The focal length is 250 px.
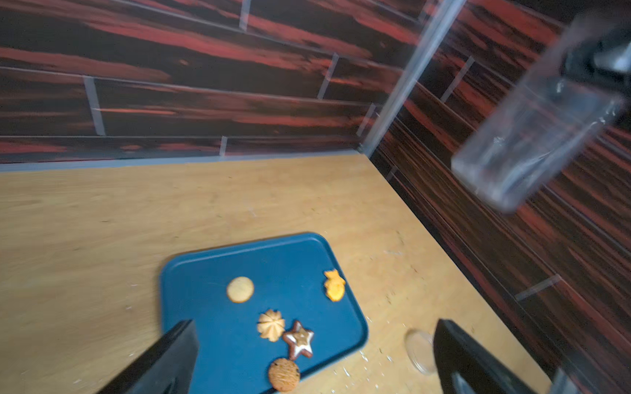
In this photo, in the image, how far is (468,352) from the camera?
7.9cm

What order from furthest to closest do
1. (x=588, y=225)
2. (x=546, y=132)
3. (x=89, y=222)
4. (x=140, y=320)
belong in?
(x=588, y=225) > (x=89, y=222) > (x=140, y=320) > (x=546, y=132)

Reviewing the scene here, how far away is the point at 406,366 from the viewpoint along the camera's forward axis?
0.43m

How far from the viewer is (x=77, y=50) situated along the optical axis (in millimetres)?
332

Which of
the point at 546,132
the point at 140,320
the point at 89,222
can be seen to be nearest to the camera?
the point at 546,132

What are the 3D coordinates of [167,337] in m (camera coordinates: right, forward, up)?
(-0.047, 0.078, -0.042)

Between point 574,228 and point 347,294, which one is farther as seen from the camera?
point 574,228

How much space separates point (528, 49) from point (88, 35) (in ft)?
2.61

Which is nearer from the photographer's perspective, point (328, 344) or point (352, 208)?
point (328, 344)

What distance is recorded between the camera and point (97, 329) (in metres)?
0.31

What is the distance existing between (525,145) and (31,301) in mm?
556

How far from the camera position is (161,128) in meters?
0.47

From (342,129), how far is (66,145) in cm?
63.3

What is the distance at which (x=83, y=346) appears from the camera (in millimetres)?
295

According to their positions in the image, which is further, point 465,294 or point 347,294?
point 465,294

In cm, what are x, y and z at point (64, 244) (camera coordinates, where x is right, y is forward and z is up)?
(-36.5, 35.4, -6.5)

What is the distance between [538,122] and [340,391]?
15.46 inches

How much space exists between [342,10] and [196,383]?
0.63 meters

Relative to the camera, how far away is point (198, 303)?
0.37 m

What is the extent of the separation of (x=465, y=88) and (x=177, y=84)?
659 millimetres

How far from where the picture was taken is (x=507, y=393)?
0.06m

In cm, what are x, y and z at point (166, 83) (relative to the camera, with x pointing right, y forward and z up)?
(-25.9, 42.0, 18.4)

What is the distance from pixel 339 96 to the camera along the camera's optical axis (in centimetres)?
66.6
